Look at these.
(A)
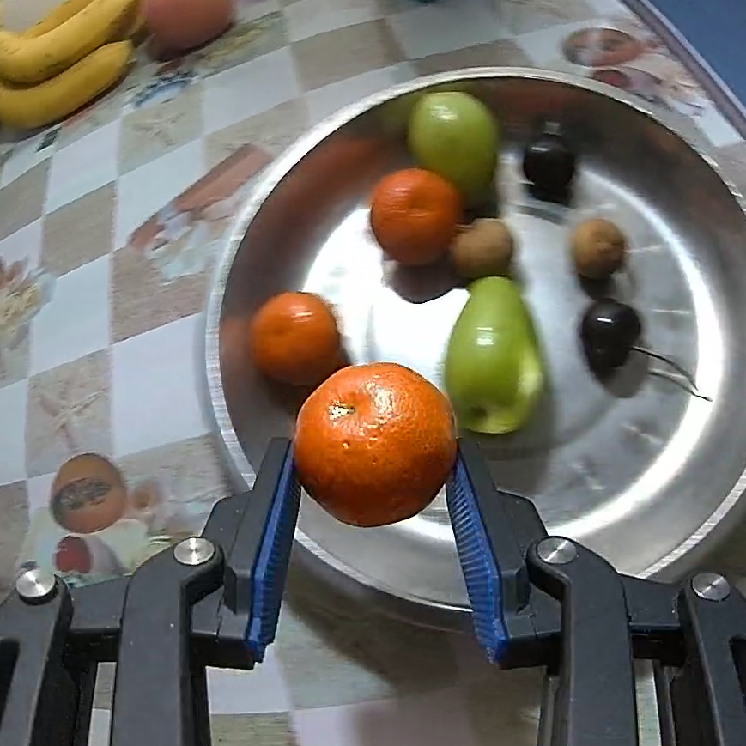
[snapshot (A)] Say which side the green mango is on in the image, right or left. right
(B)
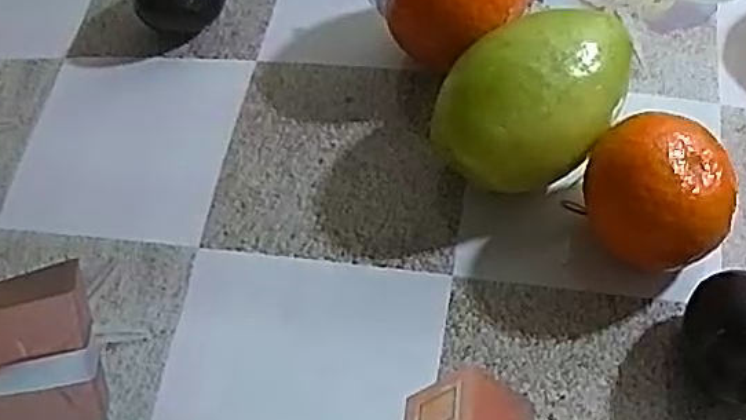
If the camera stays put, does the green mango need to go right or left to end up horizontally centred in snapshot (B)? left
